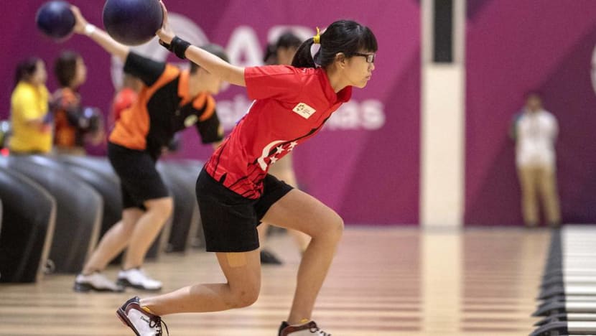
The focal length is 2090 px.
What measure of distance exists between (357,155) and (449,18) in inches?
92.2

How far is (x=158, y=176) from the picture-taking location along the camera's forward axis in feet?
42.9

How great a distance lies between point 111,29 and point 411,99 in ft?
69.4

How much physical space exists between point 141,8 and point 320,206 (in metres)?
1.27

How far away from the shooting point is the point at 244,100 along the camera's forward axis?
29.8 metres

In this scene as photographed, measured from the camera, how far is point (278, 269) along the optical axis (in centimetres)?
1712

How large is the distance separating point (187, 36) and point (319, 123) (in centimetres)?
2201

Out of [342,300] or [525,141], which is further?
[525,141]

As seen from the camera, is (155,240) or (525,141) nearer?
(155,240)

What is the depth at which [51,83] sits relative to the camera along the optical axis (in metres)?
31.1

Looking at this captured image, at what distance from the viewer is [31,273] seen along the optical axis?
46.9 ft

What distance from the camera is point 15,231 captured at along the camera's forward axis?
14.0 m

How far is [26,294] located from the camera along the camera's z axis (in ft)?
43.1

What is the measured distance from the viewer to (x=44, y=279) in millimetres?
14773

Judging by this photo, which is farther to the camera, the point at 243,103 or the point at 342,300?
the point at 243,103

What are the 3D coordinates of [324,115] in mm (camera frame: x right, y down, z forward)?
(108, -212, 8398)

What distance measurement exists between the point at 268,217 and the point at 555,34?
810 inches

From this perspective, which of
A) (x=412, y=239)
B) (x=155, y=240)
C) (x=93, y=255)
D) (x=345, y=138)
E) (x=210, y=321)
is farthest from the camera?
(x=345, y=138)

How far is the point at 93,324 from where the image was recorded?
34.7ft

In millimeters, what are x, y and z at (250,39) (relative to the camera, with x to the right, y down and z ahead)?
(-690, -1862, 30172)

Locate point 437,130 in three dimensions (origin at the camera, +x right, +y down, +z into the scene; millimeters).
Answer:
(1959, -529, 29297)

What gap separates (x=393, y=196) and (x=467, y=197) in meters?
1.07

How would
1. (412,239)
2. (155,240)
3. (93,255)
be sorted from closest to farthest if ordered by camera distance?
(93,255) → (155,240) → (412,239)
